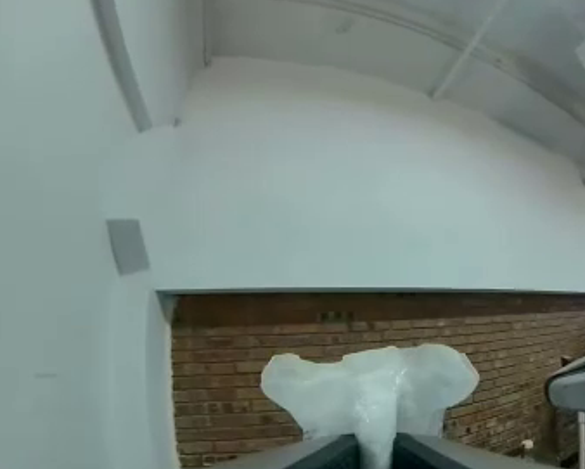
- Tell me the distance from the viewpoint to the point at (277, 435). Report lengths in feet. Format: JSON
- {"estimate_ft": 3.7}
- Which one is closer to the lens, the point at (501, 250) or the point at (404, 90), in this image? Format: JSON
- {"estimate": "point at (501, 250)"}
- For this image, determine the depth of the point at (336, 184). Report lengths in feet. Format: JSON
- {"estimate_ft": 5.6}
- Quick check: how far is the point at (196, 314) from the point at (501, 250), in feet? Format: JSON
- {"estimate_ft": 7.1}
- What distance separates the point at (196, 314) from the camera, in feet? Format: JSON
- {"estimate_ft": 4.7}
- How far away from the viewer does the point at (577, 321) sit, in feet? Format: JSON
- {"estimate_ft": 4.8}
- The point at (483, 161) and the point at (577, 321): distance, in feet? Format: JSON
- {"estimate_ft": 6.1}
